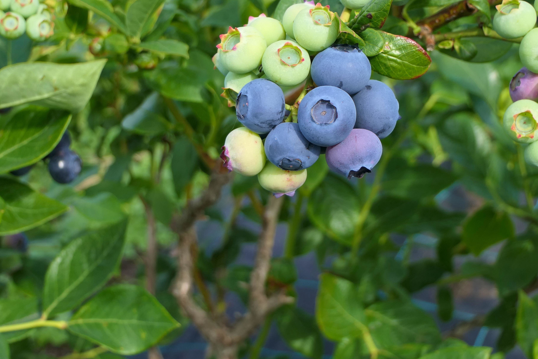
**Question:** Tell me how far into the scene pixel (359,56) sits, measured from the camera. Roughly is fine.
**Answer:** 20 cm.

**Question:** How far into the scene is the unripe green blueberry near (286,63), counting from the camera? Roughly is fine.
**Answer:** 20 cm.

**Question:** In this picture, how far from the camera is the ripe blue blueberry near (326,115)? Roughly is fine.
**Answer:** 19 cm.

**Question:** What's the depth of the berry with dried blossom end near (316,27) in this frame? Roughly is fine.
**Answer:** 20 cm.

